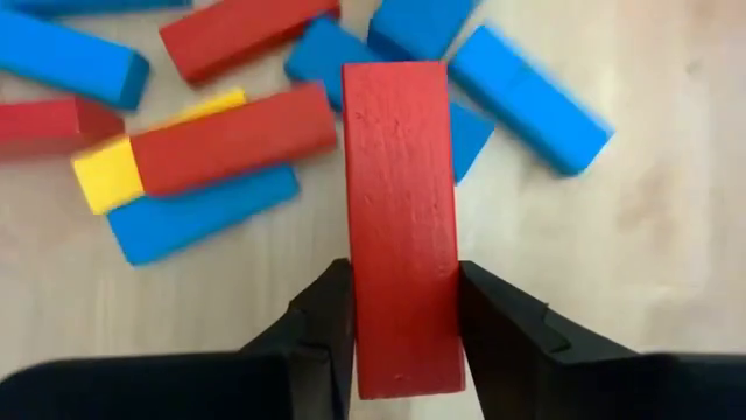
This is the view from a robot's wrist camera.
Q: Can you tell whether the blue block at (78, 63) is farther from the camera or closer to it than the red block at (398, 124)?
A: farther
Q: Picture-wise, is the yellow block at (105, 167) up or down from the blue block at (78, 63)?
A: down
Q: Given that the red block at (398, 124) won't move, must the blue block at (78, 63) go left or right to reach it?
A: right
